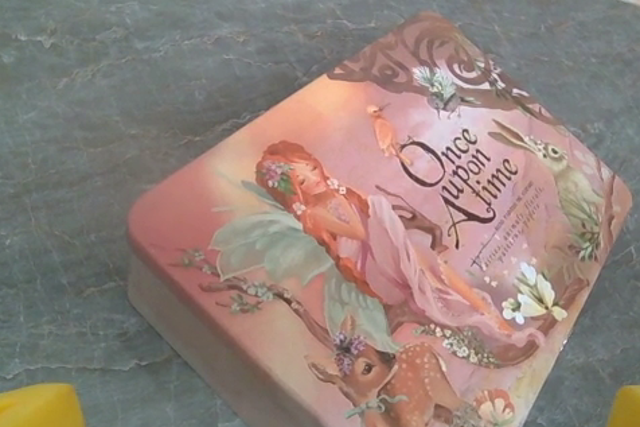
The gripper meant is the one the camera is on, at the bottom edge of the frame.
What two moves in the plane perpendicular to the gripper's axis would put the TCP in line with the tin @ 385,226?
right by 1.8cm, down by 4.0cm
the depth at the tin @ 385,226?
24.5cm
